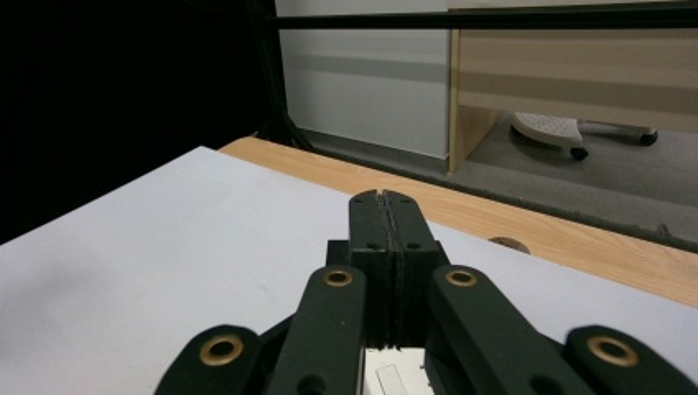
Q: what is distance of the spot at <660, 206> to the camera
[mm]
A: Approximately 1274 mm.
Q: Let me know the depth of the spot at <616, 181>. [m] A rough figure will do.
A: It's about 1.42 m away.
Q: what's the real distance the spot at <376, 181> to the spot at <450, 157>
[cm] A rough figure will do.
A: 114 cm
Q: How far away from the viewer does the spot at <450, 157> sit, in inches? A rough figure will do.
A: Depth: 62 in.
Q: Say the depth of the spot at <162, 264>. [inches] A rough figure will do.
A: Around 16 in.
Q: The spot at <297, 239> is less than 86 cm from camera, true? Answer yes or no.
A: yes
